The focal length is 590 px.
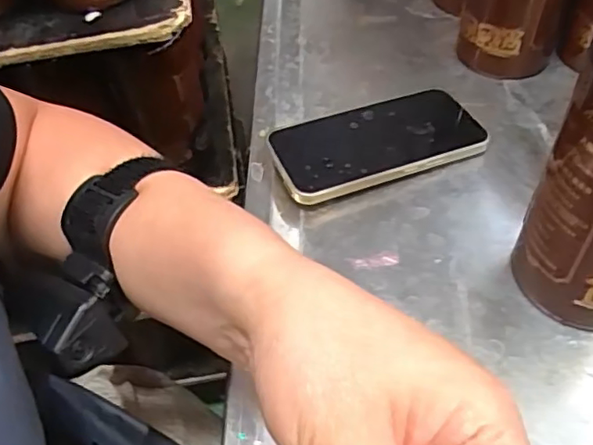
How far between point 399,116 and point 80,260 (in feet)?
0.877

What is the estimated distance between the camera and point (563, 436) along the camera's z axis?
30.4 centimetres

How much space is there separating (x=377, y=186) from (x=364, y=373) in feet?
0.820

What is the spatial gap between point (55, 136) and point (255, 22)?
161.4 cm

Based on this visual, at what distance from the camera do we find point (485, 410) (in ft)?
0.583

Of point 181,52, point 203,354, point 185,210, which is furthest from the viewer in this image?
point 203,354

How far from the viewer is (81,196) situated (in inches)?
11.27

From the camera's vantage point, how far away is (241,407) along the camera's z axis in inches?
12.42

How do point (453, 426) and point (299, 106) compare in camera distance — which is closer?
point (453, 426)

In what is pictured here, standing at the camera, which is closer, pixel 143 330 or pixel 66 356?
pixel 66 356

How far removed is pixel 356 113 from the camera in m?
0.453

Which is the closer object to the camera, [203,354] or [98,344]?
[98,344]

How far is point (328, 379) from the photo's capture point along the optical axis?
182mm

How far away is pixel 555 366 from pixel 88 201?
261 mm

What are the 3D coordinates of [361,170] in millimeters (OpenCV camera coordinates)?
(45, -37, 409)

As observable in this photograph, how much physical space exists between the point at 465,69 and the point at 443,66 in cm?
2.1

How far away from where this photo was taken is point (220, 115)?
672 millimetres

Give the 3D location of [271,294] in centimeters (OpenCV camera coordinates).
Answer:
(-0.9, 2.5, 20.5)

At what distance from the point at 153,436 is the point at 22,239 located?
0.154 metres

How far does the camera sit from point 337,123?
448 millimetres

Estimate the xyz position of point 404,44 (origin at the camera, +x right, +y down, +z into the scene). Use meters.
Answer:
(0.101, -0.167, 0.540)

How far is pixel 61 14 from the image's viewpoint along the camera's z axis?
0.466 m

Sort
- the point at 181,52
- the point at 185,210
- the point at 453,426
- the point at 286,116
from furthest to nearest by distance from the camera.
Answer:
1. the point at 181,52
2. the point at 286,116
3. the point at 185,210
4. the point at 453,426
